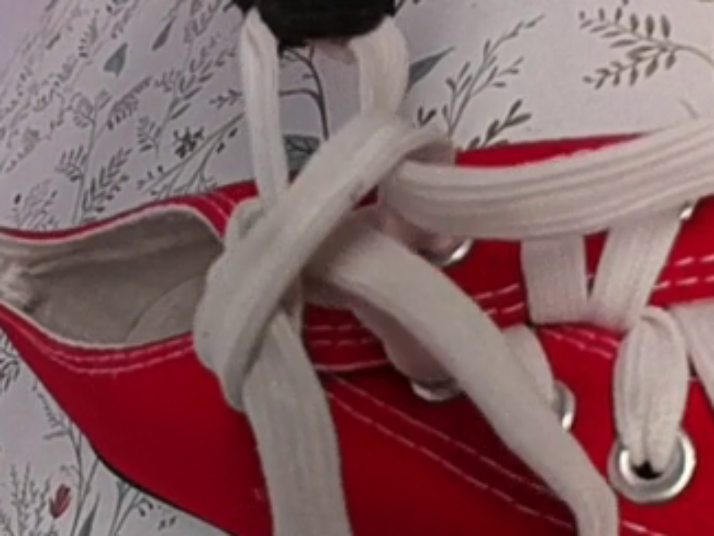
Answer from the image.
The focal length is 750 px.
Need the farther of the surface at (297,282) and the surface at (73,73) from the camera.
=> The more distant is the surface at (73,73).
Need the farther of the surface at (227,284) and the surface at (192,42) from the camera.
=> The more distant is the surface at (192,42).
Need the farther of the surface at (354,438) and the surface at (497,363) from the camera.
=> The more distant is the surface at (354,438).
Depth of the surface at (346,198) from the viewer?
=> 7.8 cm from the camera.
